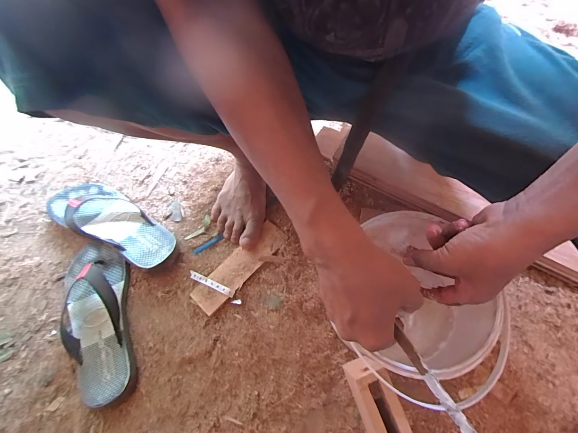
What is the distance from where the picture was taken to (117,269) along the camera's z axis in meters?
0.511

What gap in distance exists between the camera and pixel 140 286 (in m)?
0.507

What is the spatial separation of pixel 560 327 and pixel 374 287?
450 mm

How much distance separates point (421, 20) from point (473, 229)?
19.0 centimetres

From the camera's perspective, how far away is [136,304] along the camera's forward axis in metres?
0.500

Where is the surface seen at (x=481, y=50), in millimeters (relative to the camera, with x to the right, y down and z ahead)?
(214, -185, 323)

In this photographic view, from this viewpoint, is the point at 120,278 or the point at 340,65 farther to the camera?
the point at 120,278

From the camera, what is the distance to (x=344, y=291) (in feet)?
0.803

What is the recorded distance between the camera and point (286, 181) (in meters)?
0.238

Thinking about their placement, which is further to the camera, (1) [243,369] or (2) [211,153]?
(2) [211,153]

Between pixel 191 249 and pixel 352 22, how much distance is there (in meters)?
0.438

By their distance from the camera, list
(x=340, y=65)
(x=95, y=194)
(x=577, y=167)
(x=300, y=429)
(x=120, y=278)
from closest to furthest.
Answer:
(x=577, y=167) < (x=340, y=65) < (x=300, y=429) < (x=120, y=278) < (x=95, y=194)

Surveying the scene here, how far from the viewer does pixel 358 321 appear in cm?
25.0

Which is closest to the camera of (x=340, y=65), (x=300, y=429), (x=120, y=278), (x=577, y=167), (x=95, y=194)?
(x=577, y=167)

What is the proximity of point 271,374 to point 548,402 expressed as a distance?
40.8cm

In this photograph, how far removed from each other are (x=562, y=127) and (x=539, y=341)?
1.243 feet

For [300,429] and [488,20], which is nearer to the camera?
[488,20]

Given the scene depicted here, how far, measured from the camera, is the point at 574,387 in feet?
1.435

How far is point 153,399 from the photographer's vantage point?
0.436 meters

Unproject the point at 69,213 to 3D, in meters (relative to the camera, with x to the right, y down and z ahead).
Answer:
(-0.387, -0.005, 0.512)

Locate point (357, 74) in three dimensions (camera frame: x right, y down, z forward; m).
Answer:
(0.077, -0.160, 0.328)

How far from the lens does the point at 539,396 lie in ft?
1.409
